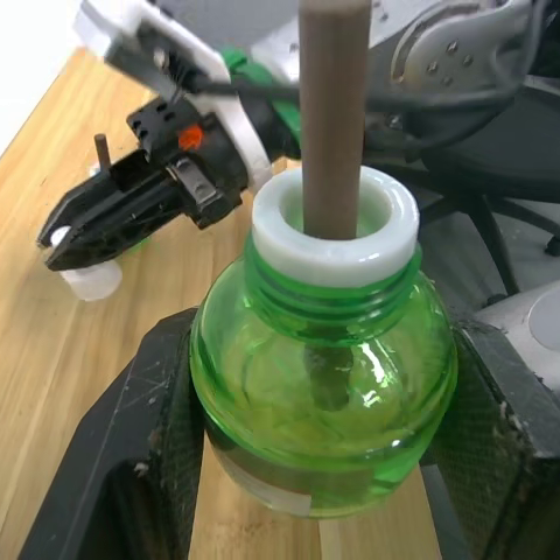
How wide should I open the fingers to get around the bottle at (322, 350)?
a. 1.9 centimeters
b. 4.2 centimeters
b
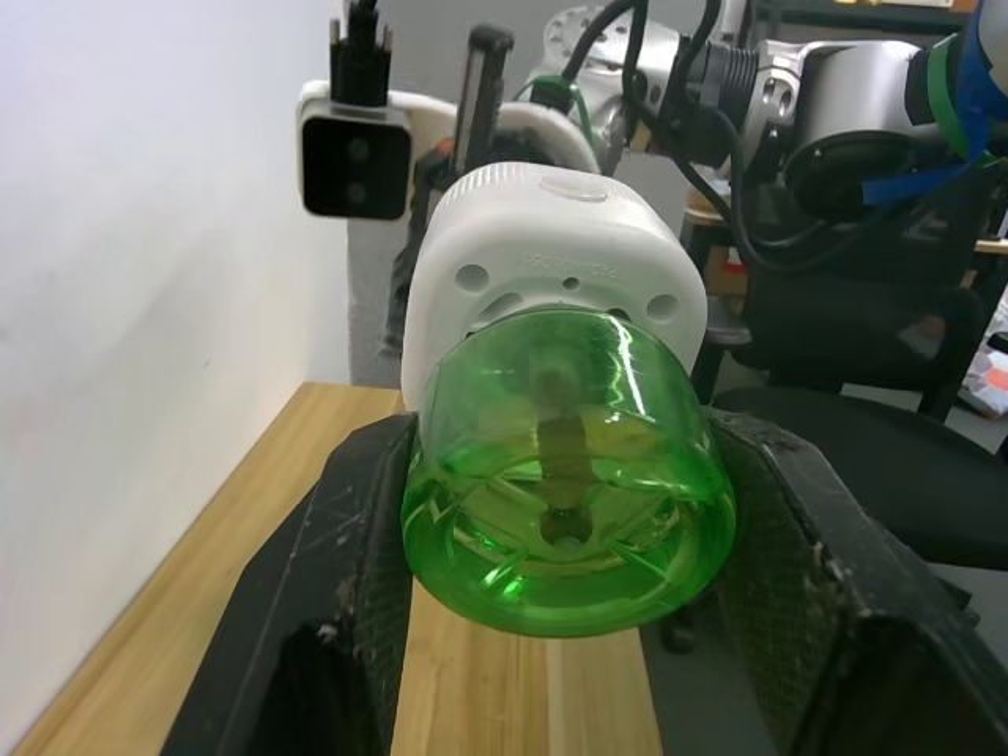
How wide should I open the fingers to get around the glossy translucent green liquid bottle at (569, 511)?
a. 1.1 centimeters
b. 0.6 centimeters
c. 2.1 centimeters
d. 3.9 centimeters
d
